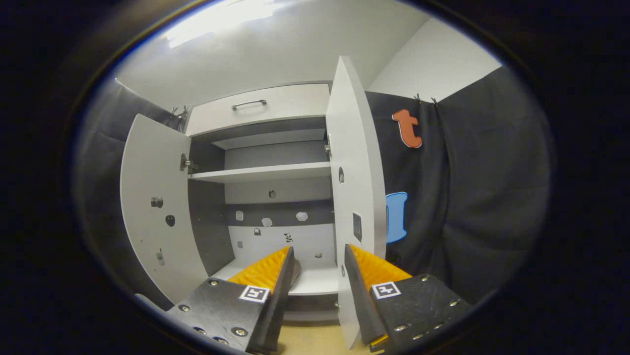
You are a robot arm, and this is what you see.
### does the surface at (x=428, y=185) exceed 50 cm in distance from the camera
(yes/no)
yes

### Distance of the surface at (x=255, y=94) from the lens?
41.9 cm

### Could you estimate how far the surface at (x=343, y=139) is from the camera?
23.4 cm

